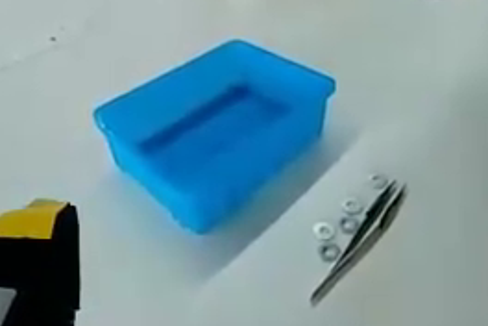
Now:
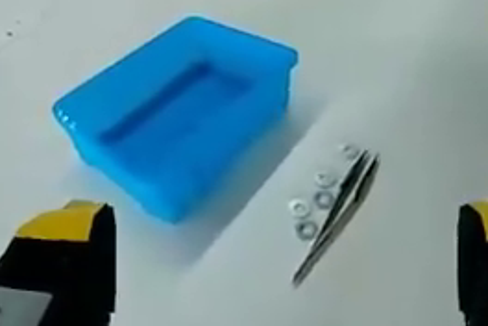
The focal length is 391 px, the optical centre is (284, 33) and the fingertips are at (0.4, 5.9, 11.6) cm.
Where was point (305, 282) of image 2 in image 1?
[324, 301]
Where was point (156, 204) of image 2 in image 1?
[186, 215]
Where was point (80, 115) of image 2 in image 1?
[119, 124]
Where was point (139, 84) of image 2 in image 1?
[179, 99]
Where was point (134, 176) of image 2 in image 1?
[168, 186]
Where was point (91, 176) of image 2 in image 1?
[125, 182]
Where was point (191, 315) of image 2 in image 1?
[209, 323]
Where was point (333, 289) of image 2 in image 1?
[354, 310]
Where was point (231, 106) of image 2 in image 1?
[268, 128]
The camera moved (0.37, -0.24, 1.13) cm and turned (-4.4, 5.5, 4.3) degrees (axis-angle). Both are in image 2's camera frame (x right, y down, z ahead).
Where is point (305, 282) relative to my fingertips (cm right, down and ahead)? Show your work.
Match in image 1: (324, 301)
Lens distortion: too large to triangulate
Estimated depth ≈ 19.8 cm
Right of the camera ≈ 1.2 cm
Down from the camera ≈ 14.7 cm
From the fingertips = (right, down, depth) - fingertips = (1.2, 14.7, 19.8) - (0.4, 5.9, 11.6) = (0.8, 8.8, 8.2) cm
Would closing now pinch that exact spot? no
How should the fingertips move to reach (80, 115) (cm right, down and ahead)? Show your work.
Match in image 1: (119, 124)
Lens distortion: too large to triangulate
Estimated depth ≈ 27.1 cm
Right of the camera ≈ -16.0 cm
Down from the camera ≈ 6.4 cm
From the fingertips = (right, down, depth) - fingertips = (-16.0, 6.4, 27.1) - (0.4, 5.9, 11.6) = (-16.4, 0.5, 15.5) cm
Would closing now pinch that exact spot? no
